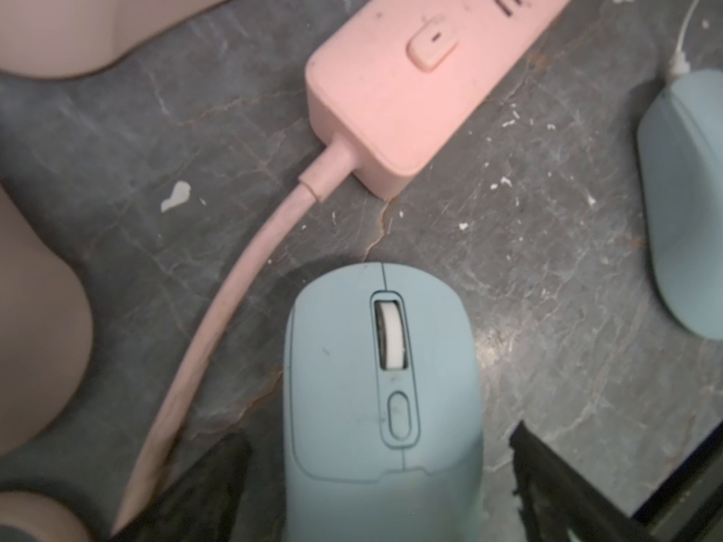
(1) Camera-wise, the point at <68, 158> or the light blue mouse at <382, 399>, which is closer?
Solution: The light blue mouse at <382, 399>.
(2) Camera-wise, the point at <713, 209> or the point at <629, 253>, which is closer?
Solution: The point at <713, 209>.
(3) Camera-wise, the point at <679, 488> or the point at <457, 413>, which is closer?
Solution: The point at <457, 413>.
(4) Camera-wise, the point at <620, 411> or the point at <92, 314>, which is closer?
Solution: The point at <92, 314>.
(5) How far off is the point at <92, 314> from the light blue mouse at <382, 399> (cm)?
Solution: Approximately 9.3 cm.
